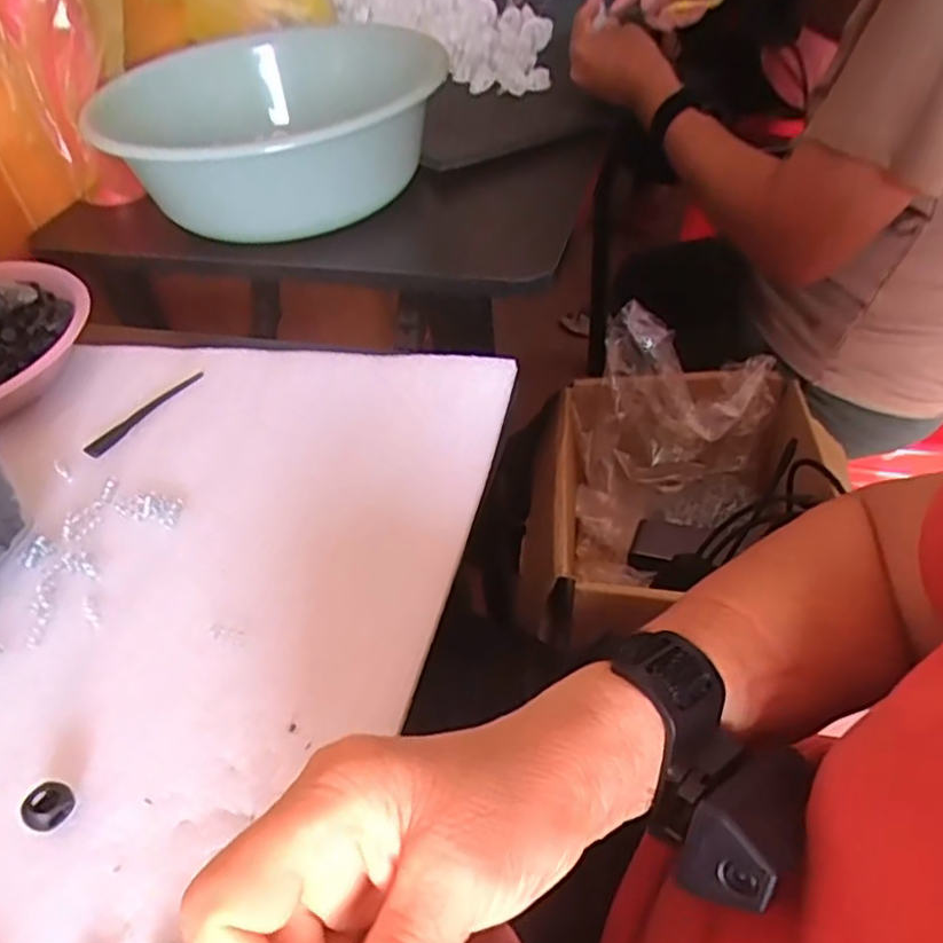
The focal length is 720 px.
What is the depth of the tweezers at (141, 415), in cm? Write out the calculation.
Edges: (87, 455), (200, 371)
Real size parallel to the image plane ≈ 8.7 cm
Size in the image = √((200 − 87)² + (455 − 371)²) = 141 px
Depth = focal length × real size ÷ size in the image = 720 × 8.7 ÷ 141 = 44.4 cm
